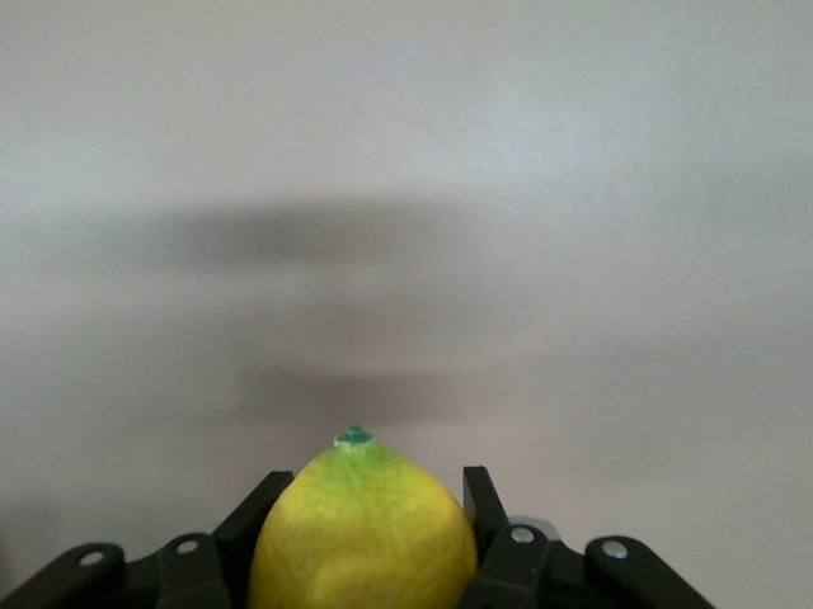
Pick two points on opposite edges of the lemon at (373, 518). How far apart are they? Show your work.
Real size ≈ 4.9 cm
Edges: (267, 518), (466, 518)
Apparent size = 466 - 267 = 199 px
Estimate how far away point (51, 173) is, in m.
0.241
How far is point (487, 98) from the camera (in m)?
0.228
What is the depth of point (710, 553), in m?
0.283
